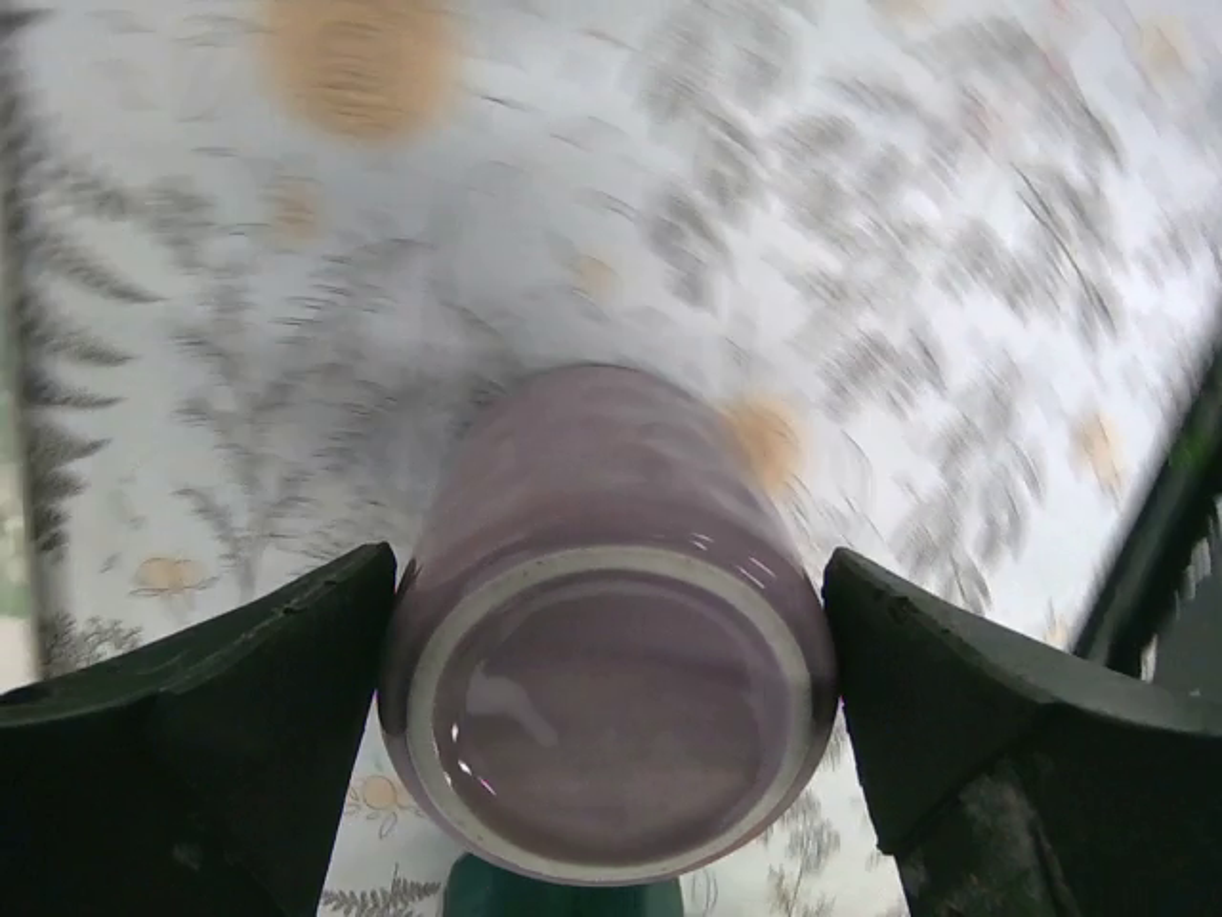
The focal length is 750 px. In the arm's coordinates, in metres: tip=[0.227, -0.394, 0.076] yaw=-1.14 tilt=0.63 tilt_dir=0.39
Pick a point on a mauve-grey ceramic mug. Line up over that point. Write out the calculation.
Mauve-grey ceramic mug: at (611, 734)
Spot straight below the gripper: (604, 562)
Offset right in the image ≈ 0.001 m
Offset up in the image ≈ -0.015 m
Image right, in the arm's axes = (cos(yaw), sin(yaw)) = (cos(-1.14), sin(-1.14)) = (0.418, -0.909)
Image up, in the arm's axes = (-sin(yaw), cos(yaw)) = (0.909, 0.418)
Move = offset right × image right + offset up × image up = 0.001 × (0.418, -0.909) + (-0.015) × (0.909, 0.418) = (-0.013, -0.007) m
Target = tip + move = (0.227, -0.394) + (-0.013, -0.007) = (0.214, -0.401) m
Distance to move = √((-0.013)² + (-0.007)²) = 0.015 m
Lined up before moving (within 0.02 m)? 0.015 < 0.02, so yes
